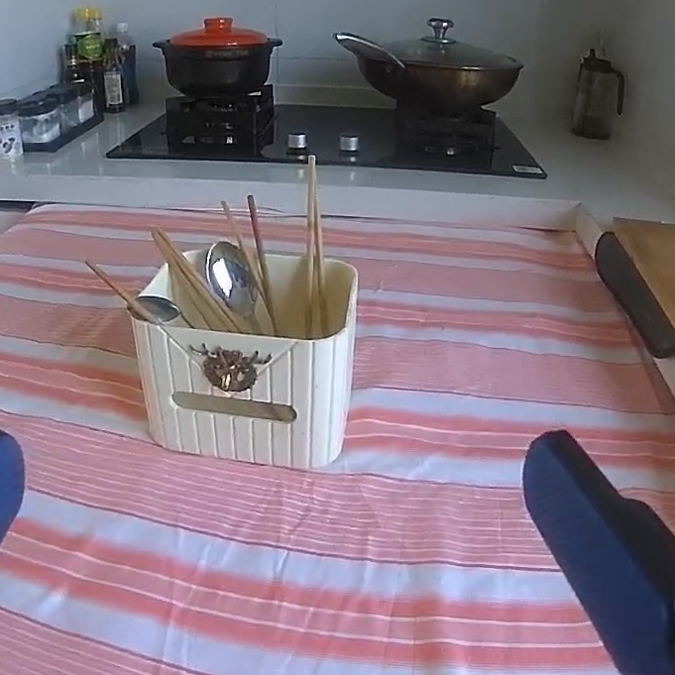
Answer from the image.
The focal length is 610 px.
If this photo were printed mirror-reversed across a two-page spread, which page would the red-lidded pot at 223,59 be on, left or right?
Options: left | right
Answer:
right
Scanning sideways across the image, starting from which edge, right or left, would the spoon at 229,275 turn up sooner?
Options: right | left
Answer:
left
